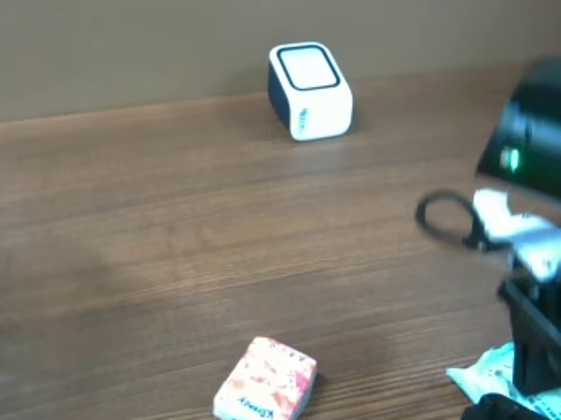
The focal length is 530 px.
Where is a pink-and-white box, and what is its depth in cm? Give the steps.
Location: (262, 396)
Endpoints: (234, 370), (302, 411)
Apparent span = √((302 - 234)² + (411 - 370)²) = 79 px
Physical span ≈ 6.0 cm
Depth = focal length · physical span / apparent span = 530 · 6.0 / 79 = 40.3 cm
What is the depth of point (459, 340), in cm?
46.4
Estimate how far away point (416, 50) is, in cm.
83.8
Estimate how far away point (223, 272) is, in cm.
52.5
